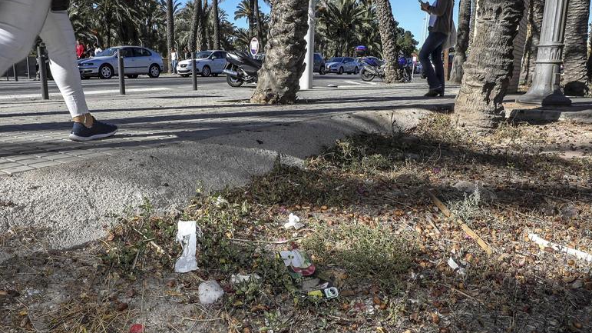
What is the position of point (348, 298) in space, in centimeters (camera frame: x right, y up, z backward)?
(23, -59, -219)

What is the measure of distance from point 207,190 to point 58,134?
75.2 inches

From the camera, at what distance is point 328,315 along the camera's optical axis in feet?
6.77

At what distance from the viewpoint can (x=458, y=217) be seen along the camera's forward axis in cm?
308

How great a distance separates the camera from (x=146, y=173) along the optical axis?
2817 millimetres

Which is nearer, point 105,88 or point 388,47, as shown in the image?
point 105,88

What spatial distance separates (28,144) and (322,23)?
52.9m

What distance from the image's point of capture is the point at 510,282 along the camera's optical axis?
2.45 metres

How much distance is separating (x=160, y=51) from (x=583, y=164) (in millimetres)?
61662

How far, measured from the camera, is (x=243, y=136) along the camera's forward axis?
12.8ft

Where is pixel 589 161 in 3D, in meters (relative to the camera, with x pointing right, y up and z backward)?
(2.64, 0.04, -4.56)

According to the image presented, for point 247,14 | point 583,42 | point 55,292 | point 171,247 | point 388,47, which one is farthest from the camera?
point 247,14

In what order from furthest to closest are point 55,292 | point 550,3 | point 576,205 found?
point 550,3, point 576,205, point 55,292

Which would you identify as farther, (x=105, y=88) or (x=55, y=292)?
(x=105, y=88)

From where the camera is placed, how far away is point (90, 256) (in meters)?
2.14

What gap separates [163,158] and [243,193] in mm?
563

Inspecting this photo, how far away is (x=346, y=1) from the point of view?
51.1 metres

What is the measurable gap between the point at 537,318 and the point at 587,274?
0.55m

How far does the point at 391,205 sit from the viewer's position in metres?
3.22

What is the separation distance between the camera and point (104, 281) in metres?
2.01

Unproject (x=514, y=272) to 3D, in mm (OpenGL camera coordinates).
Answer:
(1108, -540, -2538)

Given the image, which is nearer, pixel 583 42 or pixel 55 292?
pixel 55 292

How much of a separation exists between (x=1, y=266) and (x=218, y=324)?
0.94 meters
